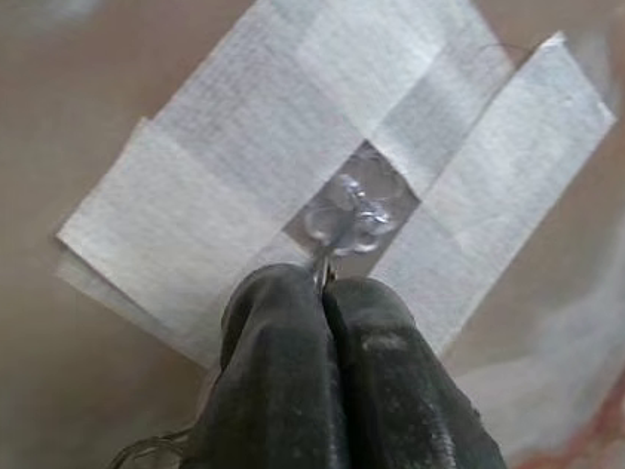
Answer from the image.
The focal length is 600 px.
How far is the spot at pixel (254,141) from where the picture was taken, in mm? ~106 mm
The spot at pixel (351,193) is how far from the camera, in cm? ~11.8 cm
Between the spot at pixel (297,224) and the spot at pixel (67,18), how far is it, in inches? ~2.1 in
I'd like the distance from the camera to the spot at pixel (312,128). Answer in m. ~0.110 m
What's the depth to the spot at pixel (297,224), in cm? ~11.6 cm
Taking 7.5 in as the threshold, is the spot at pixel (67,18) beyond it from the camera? No
